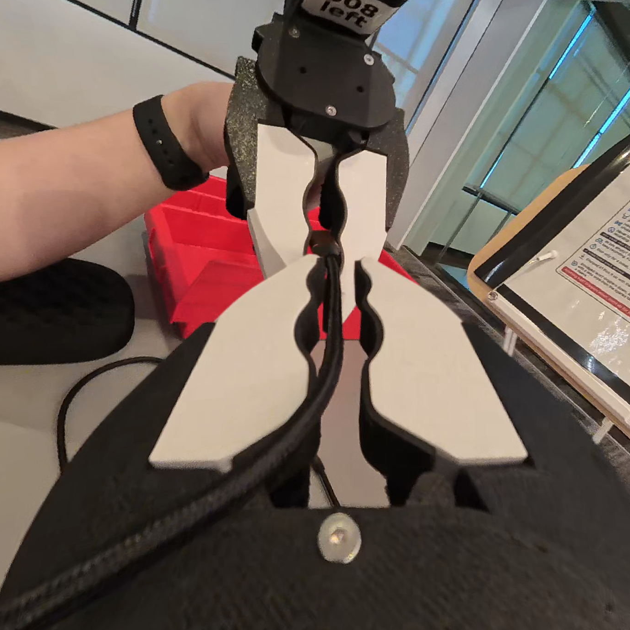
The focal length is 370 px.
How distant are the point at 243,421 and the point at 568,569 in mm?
54

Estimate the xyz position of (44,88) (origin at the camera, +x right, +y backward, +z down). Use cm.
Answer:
(-155.5, -216.4, -132.9)

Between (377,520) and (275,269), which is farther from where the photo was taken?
(275,269)

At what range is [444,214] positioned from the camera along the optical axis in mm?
3575

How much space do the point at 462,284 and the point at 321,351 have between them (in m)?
3.441

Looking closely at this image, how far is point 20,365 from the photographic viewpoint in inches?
11.55

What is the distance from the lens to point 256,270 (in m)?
0.343

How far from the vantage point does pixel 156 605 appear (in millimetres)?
50

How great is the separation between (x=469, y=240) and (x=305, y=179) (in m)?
4.910

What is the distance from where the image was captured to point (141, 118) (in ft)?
0.801

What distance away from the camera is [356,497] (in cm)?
32.0

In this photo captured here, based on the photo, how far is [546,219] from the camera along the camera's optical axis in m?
0.454

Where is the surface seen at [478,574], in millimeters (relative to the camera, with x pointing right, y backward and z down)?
(21, -49, 32)

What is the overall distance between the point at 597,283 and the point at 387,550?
46.9cm

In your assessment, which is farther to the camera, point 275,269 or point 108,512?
point 275,269

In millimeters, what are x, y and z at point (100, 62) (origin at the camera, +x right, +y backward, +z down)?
(-1262, -2169, -1509)

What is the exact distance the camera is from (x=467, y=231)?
14.418 feet

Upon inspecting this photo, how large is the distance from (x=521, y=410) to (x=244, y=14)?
118.98 inches

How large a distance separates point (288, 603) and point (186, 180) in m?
0.268

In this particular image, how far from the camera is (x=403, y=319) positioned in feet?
0.312
